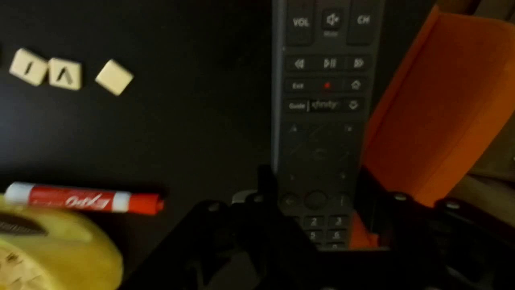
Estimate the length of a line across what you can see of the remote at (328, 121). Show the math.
Physical span ≈ 4.5 cm
Edge pixels: (272, 114), (364, 126)
Span in pixels = √((364 − 272)² + (126 − 114)²) = 93 px
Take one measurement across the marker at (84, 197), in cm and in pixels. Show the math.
Physical span ≈ 1.9 cm
Edge pixels: (83, 210), (85, 188)
Span in pixels = √((85 − 83)² + (210 − 188)²) = 22 px
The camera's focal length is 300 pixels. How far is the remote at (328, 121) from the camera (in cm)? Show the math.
Depth = focal length × physical span ÷ span in pixels = 300 × 4.5 ÷ 93 = 14.5 cm
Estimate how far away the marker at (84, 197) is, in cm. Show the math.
Depth = focal length × physical span ÷ span in pixels = 300 × 1.9 ÷ 22 = 25.9 cm
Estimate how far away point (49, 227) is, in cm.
25.0
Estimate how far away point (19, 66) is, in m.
0.209
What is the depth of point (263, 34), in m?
0.218
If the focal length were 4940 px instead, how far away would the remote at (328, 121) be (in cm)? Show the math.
Depth = focal length × physical span ÷ span in pixels = 4940 × 4.5 ÷ 93 = 239.0 cm
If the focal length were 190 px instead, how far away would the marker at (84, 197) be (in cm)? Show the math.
Depth = focal length × physical span ÷ span in pixels = 190 × 1.9 ÷ 22 = 16.4 cm
